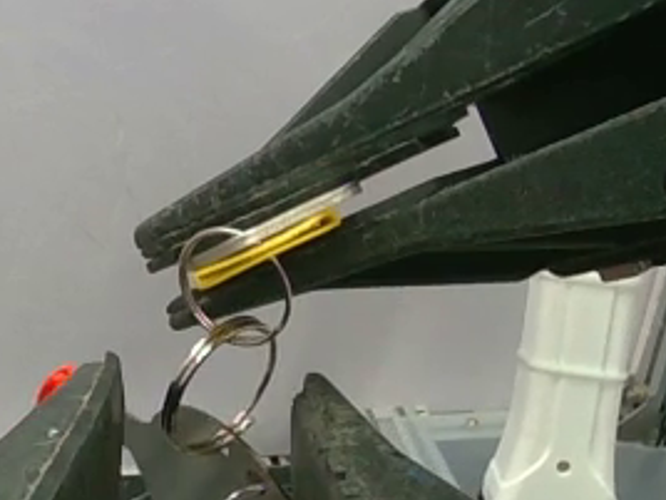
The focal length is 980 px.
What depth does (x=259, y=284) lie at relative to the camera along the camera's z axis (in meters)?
0.15

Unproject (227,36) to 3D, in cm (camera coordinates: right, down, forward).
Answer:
(-7.2, -14.4, 65.7)

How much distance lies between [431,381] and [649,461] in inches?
7.42

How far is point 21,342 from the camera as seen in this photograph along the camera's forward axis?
0.73 metres

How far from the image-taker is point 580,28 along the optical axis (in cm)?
13.8

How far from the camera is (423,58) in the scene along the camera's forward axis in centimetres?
14.3

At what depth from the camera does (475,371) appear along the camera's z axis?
869 mm

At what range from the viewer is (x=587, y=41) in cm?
13.9

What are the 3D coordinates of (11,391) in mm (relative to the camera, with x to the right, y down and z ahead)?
(-255, 112, 748)

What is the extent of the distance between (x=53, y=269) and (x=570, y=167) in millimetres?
616

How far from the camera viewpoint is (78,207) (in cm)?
68.9

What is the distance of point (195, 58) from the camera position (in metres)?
0.66

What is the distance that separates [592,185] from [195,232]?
0.06m

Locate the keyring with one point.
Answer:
[232,322]
